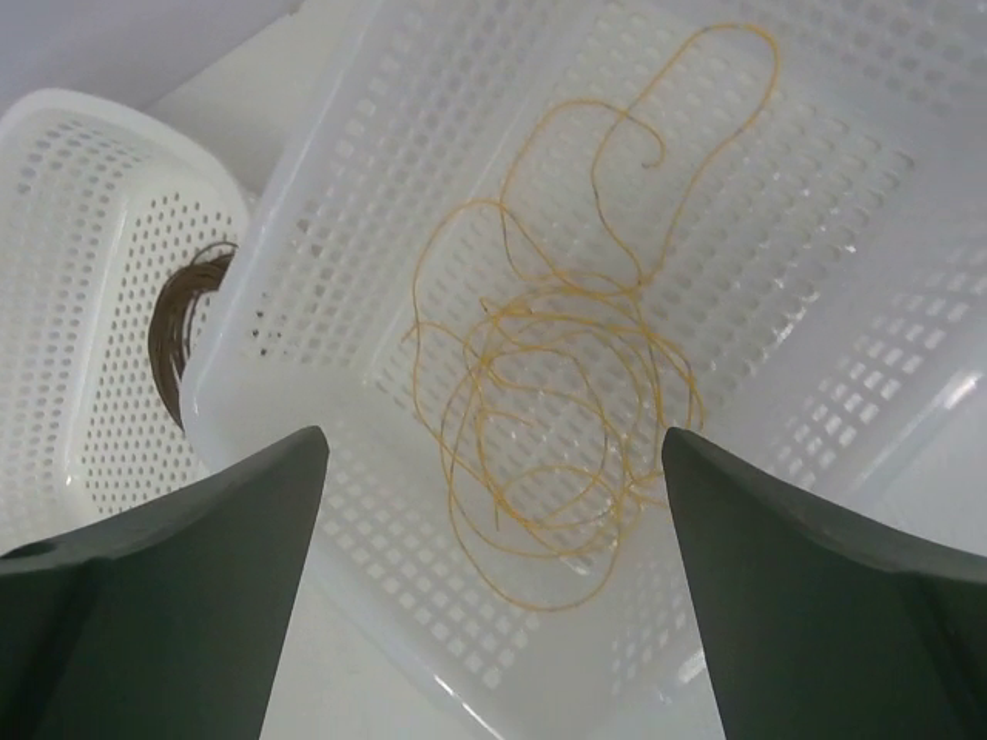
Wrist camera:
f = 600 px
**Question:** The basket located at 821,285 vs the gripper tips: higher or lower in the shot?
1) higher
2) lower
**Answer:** 1)

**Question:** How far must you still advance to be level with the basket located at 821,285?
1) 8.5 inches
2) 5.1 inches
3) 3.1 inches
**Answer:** 2)

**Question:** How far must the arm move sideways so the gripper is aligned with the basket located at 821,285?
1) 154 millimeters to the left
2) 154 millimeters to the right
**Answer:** 2)

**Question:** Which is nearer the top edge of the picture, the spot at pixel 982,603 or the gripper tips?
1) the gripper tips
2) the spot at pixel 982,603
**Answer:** 1)

